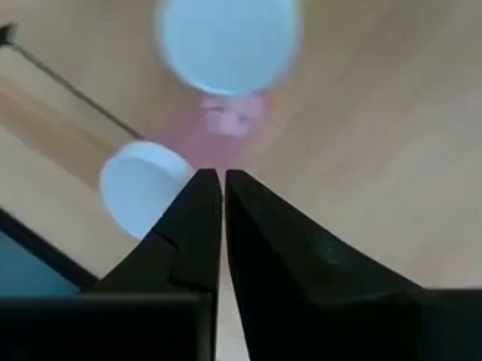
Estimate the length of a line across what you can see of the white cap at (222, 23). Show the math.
Real span ≈ 2.8 cm
Opposite edges: (156, 23), (299, 23)
Span in pixels = 299 − 156 = 143 px
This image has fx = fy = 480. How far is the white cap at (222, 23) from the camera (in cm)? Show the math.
Distance from the camera = focal length × real span / span in pixels = 480 × 2.8 / 143 = 9.4 cm
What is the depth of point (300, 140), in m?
0.164
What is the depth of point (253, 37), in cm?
9.0
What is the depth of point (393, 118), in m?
0.149
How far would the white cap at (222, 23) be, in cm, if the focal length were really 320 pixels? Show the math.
Distance from the camera = focal length × real span / span in pixels = 320 × 2.8 / 143 = 6.3 cm
